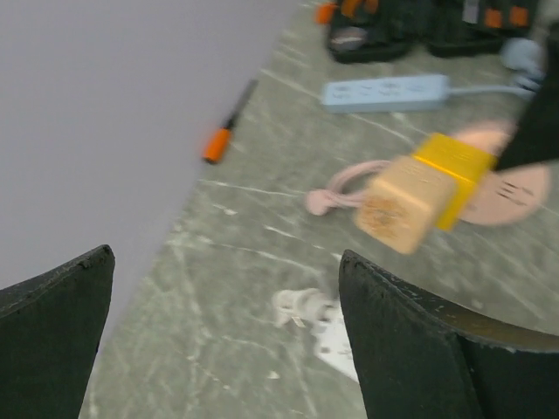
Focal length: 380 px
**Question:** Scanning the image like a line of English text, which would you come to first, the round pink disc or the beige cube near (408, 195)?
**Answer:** the beige cube

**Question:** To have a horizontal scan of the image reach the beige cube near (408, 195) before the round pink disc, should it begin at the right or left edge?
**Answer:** left

